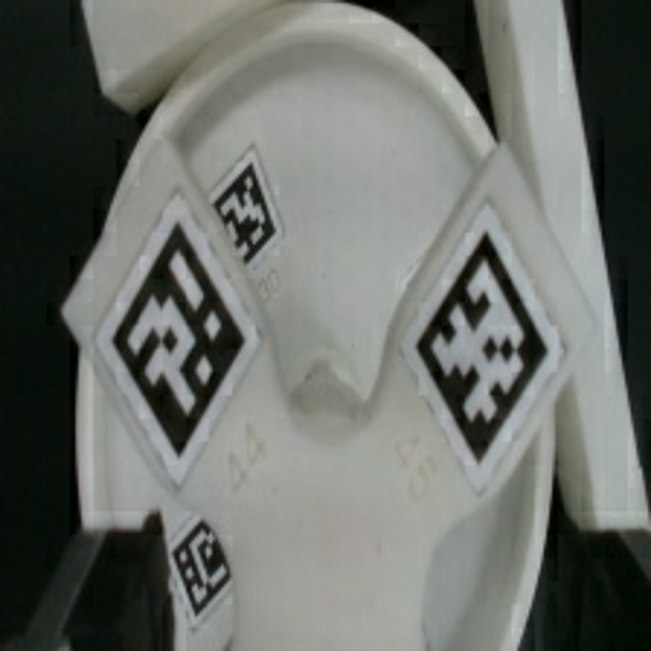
Of the disc at pixel (437,117) and the surface at (449,454), which one is farther from the camera?
Answer: the disc at pixel (437,117)
how far away is the surface at (385,196) from the camera in this shot
Answer: 0.204 meters
Range to the surface at (117,466)?
Answer: 0.202 meters
Estimate the true distance between the disc at pixel (437,117) and the surface at (280,329).
Answer: 0.087 meters
From where this photo was taken, how far away is the surface at (280,329)?
Answer: 0.205 meters
Give me the range from the camera to the surface at (289,167).
Answer: 0.202 meters
